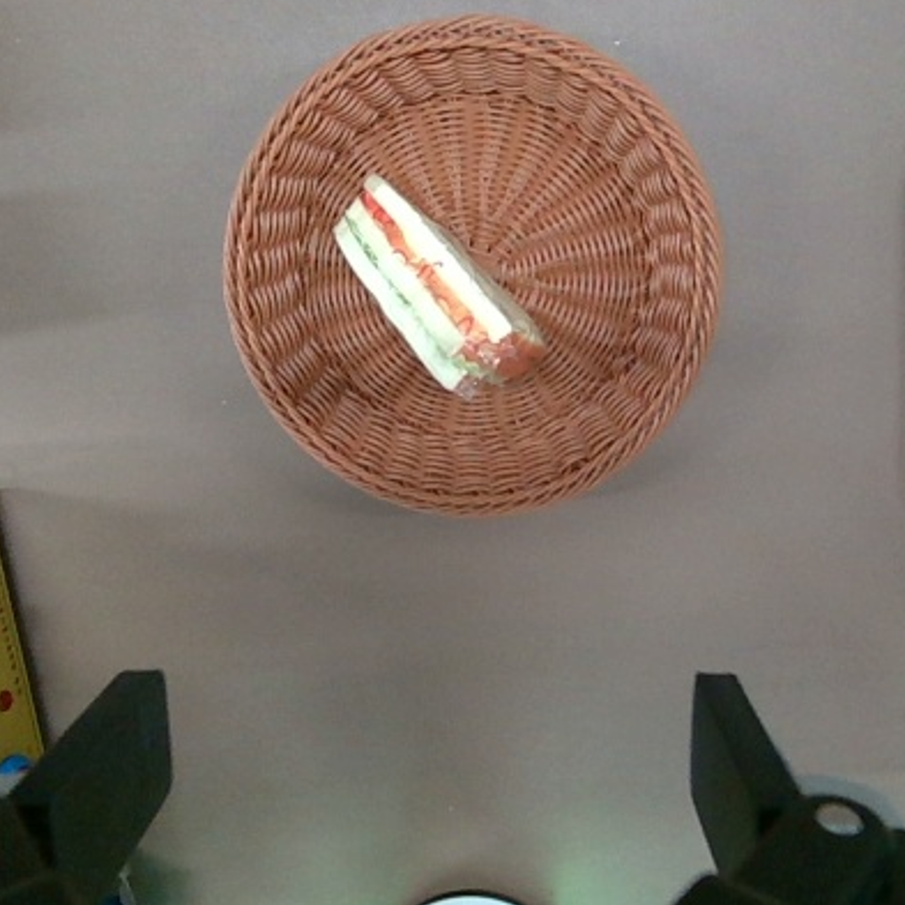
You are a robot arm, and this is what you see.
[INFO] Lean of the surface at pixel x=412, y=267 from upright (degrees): 45°
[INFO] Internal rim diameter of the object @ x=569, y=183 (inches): 10.8 inches
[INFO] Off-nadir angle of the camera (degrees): 18°
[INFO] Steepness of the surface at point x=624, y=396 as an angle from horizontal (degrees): 53°
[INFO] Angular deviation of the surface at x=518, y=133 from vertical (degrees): 87°
